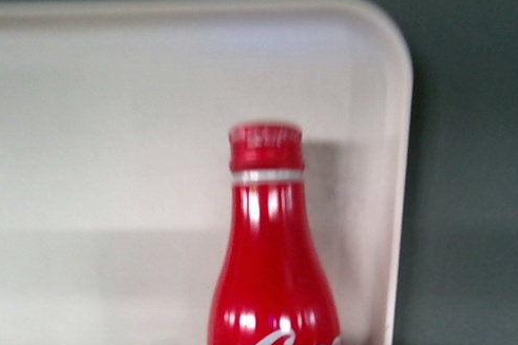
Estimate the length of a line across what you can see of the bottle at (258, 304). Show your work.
Real size: about 4.5 cm
Opposite edges: (212, 306), (334, 302)
Apparent size = sqrt((334 - 212)^2 + (306 - 302)^2) = 122 px
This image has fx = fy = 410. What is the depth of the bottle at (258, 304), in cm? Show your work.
Distance from the camera = focal length * real size / apparent size = 410 * 4.5 / 122 = 15.1 cm
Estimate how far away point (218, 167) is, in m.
0.20
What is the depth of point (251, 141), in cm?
14.6
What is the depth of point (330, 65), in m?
0.19
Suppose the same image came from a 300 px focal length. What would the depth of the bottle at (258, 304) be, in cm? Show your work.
Distance from the camera = focal length * real size / apparent size = 300 * 4.5 / 122 = 11.1 cm
